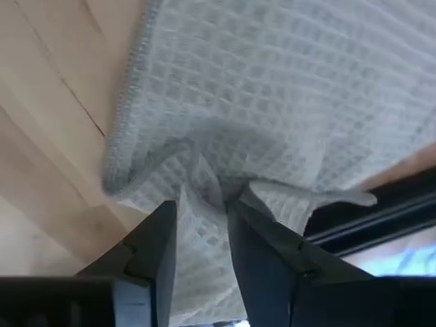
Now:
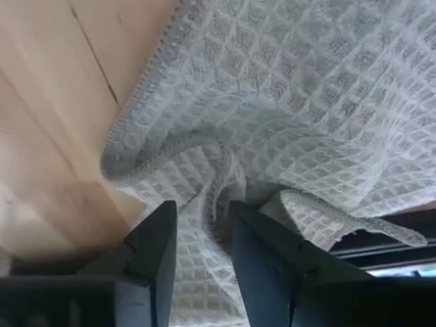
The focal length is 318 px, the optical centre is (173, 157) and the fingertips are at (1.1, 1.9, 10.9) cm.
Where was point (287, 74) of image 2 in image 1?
[212, 91]
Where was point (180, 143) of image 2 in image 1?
[158, 156]
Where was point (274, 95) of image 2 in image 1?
[208, 107]
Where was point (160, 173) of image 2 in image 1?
[148, 184]
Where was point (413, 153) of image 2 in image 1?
[341, 130]
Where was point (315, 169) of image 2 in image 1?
[265, 157]
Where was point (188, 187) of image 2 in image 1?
[173, 192]
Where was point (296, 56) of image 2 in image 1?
[215, 79]
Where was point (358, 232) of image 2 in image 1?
[322, 204]
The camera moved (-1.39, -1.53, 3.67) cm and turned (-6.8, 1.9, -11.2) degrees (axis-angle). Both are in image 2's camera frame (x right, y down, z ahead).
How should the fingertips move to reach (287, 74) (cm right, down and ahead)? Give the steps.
In image 1: (212, 91)
Lens distortion: small
With the camera's turn undone = (212, 91) rotated by (6.8, -1.9, 11.2) degrees = (219, 59)
Parallax in x = 219 - 287 = -68 px
Pixels from centre = 219 - 173 = 46 px
Depth = (focal length * move right - pixels from centre * move ahead) / parallax = (318 * (-1.39) - 46 * 3.67) / (-68) = (-442.02 - 168.82) / (-68) = -610.84 / (-68) = 9.0 cm
Right of the camera = (x - centre x) * depth / focal length = (287 - 173) * 9.0 / 318 = 3.2 cm
Down from the camera = (y - centre y) * depth / focal length = (74 - 157) * 9.0 / 318 = -2.3 cm
Offset = (right, down, depth) - fingertips = (3.2, -2.3, 9.0) - (1.1, 1.9, 10.9) = (2.1, -4.2, -1.9) cm
Would the fingertips close on that exact spot? no
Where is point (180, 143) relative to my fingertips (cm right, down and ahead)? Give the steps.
In image 1: (158, 156)
Lens distortion: small
With the camera's turn undone = (158, 156) rotated by (6.8, -1.9, 11.2) degrees = (151, 114)
Parallax in x = 151 - 180 = -29 px
Pixels from centre = 151 - 173 = -22 px
Depth = (focal length * move right - pixels from centre * move ahead) / parallax = (318 * (-1.39) - (-22) * 3.67) / (-29) = (-442.02 - (-80.74)) / (-29) = -361.28 / (-29) = 12.5 cm
Right of the camera = (x - centre x) * depth / focal length = (180 - 173) * 12.5 / 318 = 0.3 cm
Down from the camera = (y - centre y) * depth / focal length = (143 - 157) * 12.5 / 318 = -0.6 cm
Offset = (right, down, depth) - fingertips = (0.3, -0.6, 12.5) - (1.1, 1.9, 10.9) = (-0.8, -2.5, 1.6) cm
Would the fingertips close on that exact spot? no
